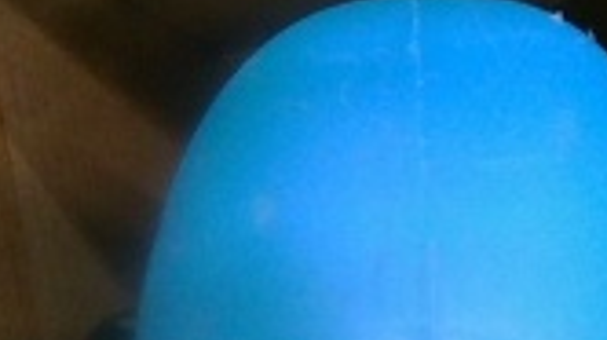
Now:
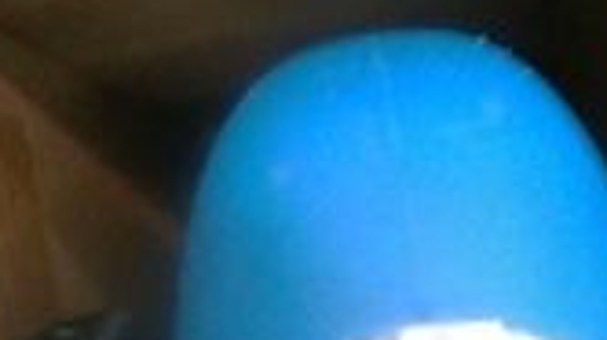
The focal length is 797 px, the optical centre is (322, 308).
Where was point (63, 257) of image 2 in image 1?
[32, 185]
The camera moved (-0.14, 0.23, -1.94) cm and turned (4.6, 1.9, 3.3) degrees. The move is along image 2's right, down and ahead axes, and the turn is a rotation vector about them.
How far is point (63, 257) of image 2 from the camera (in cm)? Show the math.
Same point in image 1: (32, 185)
Lens distortion: small
Without the rotation = (32, 185) rotated by (-4.6, -1.9, -3.3) degrees = (-1, 266)
Parallax in x = -1 - 63 = -64 px
Pixels from centre = -1 - 322 = -323 px
Depth = (focal length × move right - pixels from centre × move ahead) / parallax = (797 × (-0.14) - (-323) × (-1.94)) / (-64) = (-111.58 - 626.62) / (-64) = -738.2 / (-64) = 11.5 cm
